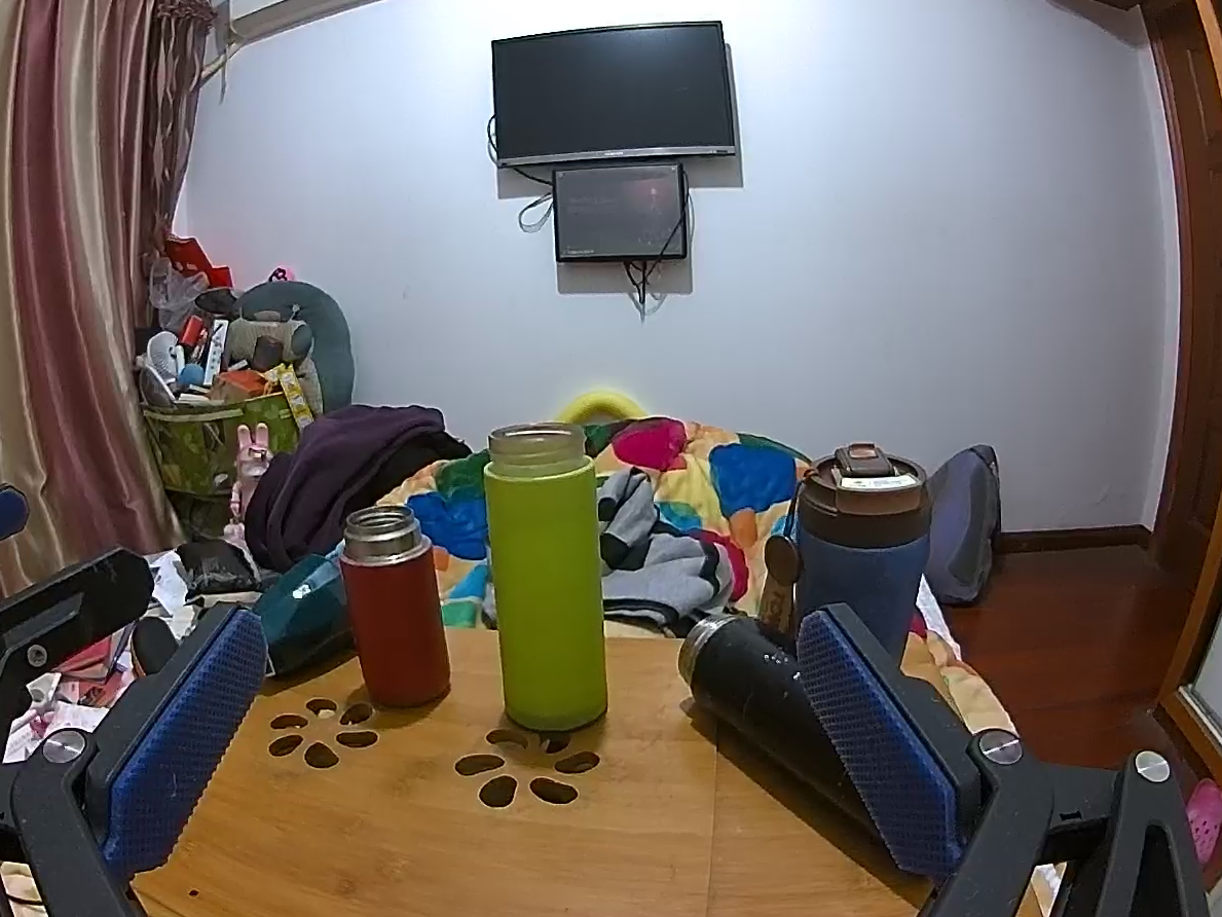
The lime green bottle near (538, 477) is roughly 5.9cm across.
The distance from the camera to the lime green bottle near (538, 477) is 33.0cm.
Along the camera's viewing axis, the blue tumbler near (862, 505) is 29.6cm out.
